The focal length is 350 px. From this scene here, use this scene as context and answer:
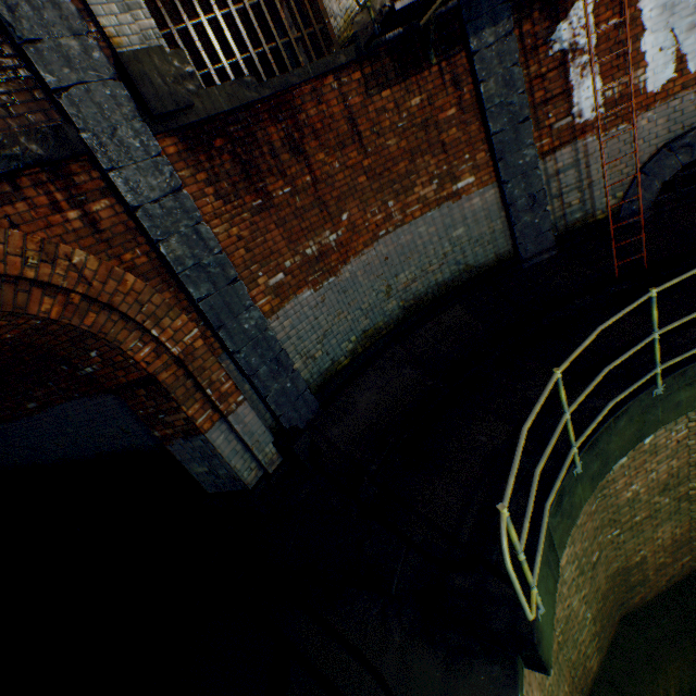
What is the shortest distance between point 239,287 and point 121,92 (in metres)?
2.30

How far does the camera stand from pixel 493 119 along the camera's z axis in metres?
5.61

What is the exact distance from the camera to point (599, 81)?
5.55 meters

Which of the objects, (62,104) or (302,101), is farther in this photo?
(302,101)

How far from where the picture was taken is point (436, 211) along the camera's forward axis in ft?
20.2

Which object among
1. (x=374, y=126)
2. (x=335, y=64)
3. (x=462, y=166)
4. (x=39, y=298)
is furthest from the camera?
(x=462, y=166)

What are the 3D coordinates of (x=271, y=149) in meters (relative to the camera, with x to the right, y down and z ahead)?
(-1.07, -2.77, 4.86)

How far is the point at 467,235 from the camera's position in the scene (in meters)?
6.46

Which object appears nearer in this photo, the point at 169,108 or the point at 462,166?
the point at 169,108

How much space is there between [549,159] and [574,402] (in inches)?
194

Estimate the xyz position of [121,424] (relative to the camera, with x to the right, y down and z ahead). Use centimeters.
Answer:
(-405, 137, 621)

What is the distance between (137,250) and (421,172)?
451 centimetres

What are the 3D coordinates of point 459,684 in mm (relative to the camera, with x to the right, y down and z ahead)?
(918, 2773, 2867)

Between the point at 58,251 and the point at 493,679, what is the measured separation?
210 inches

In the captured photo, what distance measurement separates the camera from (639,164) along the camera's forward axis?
602 cm

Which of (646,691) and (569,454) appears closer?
(569,454)

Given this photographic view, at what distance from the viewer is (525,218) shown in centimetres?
631

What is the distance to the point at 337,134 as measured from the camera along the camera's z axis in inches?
207

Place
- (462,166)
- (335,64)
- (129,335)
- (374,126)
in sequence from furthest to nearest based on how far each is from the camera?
(462,166) → (374,126) → (335,64) → (129,335)

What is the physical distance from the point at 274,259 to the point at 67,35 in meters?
2.92

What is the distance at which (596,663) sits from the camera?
576cm

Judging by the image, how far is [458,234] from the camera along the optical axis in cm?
642

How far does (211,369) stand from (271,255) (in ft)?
6.06
